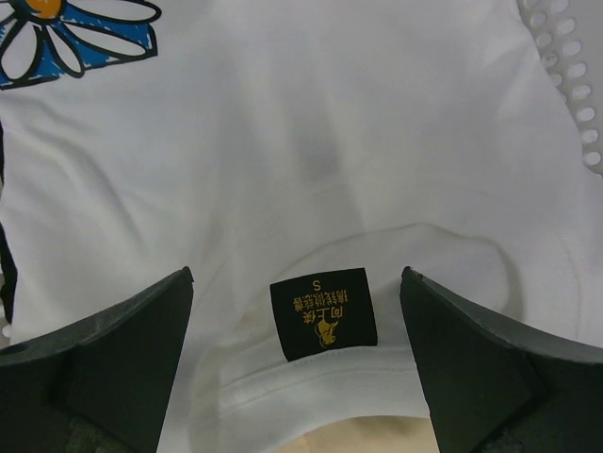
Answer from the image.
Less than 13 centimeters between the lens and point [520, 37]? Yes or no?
no

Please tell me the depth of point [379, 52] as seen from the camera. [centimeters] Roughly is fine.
19 centimeters

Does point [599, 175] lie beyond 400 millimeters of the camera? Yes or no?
no

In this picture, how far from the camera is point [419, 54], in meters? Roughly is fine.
0.19 meters

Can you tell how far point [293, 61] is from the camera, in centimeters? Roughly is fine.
18 centimeters

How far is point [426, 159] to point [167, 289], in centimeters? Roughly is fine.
14 centimeters

